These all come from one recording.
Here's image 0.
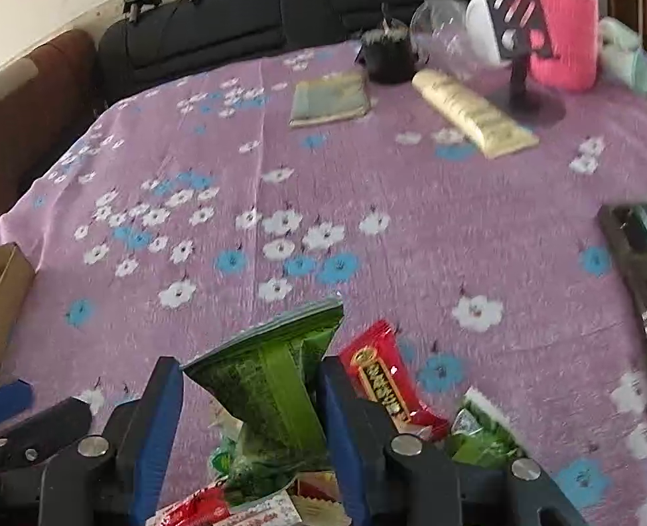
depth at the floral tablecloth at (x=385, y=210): 27.6 centimeters
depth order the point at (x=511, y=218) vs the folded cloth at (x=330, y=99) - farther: the folded cloth at (x=330, y=99)
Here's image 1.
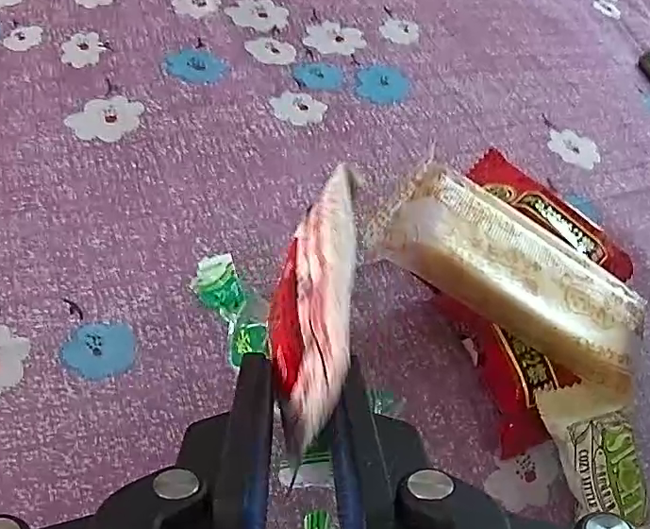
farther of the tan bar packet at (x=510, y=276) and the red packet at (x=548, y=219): the red packet
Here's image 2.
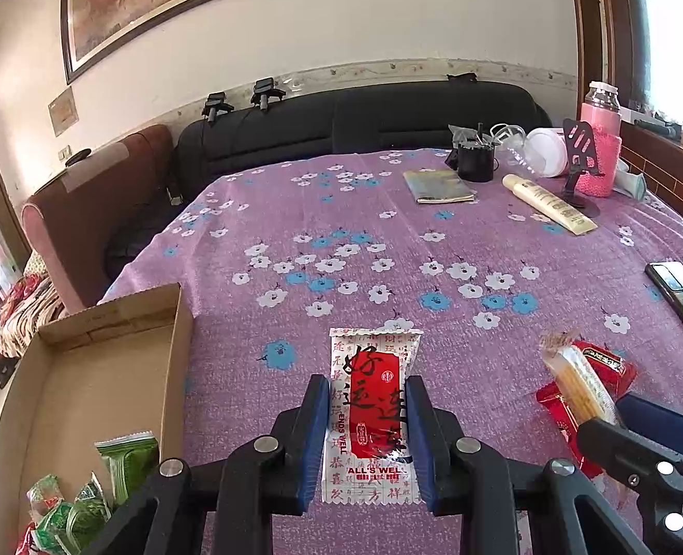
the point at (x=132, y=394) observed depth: 20.0 centimeters
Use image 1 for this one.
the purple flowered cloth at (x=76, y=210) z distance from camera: 16.4 centimeters
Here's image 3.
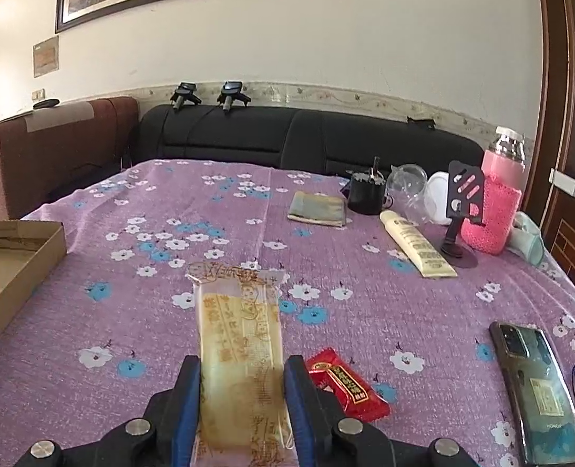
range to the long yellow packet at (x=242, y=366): 11.3 centimeters
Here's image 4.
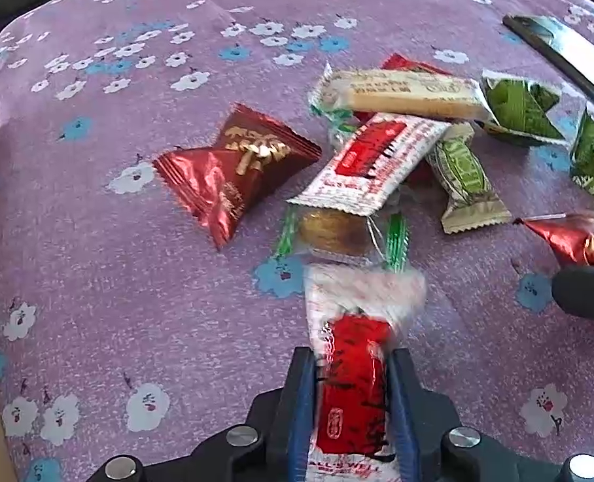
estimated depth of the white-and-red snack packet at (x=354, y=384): 10.9 centimeters
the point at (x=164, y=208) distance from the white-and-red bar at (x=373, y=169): 10.1 centimeters
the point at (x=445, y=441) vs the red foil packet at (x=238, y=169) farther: the red foil packet at (x=238, y=169)
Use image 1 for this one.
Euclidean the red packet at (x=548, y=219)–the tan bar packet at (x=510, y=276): 4.1 centimeters
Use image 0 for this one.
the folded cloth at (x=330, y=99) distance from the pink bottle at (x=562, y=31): 26.0 centimeters
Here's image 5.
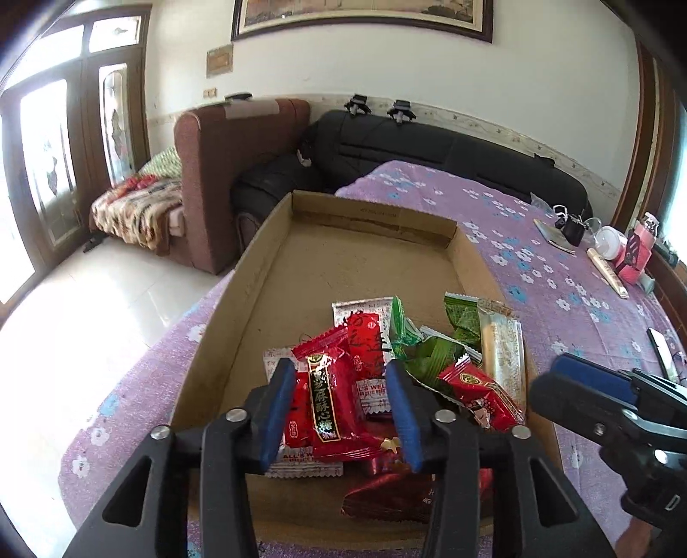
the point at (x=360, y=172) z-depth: 139.0 centimeters
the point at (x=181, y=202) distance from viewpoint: 120.1 centimeters
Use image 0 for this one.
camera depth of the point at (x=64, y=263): 31.7 centimeters
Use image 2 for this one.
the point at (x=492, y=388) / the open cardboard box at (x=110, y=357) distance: 31.7 centimeters
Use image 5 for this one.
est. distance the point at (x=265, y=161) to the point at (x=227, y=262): 61.8 centimeters
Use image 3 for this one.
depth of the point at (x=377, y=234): 43.8 centimeters
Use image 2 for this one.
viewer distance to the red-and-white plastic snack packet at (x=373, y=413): 10.8 centimeters
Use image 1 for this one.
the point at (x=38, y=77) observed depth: 19.1 centimeters
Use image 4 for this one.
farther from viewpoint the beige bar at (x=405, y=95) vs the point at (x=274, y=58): the point at (x=274, y=58)
